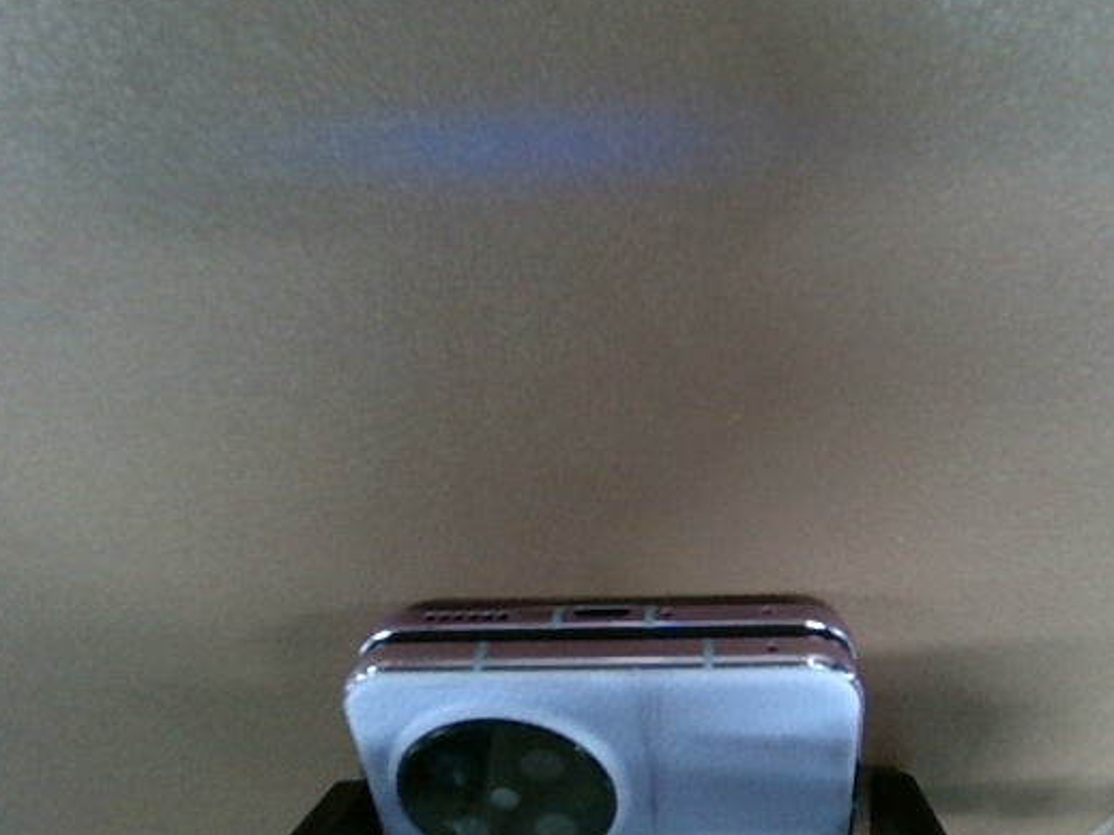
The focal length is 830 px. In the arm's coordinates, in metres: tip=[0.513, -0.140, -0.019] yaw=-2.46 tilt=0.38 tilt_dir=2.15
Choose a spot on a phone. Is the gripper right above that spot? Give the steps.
Phone: pixel (636, 767)
Where the gripper would land: (626, 790)
Offset right in the image ~ 0.006 m
Offset up in the image ~ 0.035 m
Image right, in the arm's axes = (cos(yaw), sin(yaw)) = (cos(-2.46), sin(-2.46)) = (-0.777, -0.630)
Image up, in the arm's axes = (-sin(yaw), cos(yaw)) = (0.630, -0.777)
Move = offset right * image right + offset up * image up = 0.006 * (-0.777, -0.630) + 0.035 * (0.630, -0.777) = (0.017, -0.031) m
Target = tip + move = (0.513, -0.140) + (0.017, -0.031) = (0.530, -0.171) m
Distance to move = sqrt(0.017**2 + (-0.031)**2) = 0.035 m
Lined up (within 0.02 m)? 0.035 >= 0.02, so no
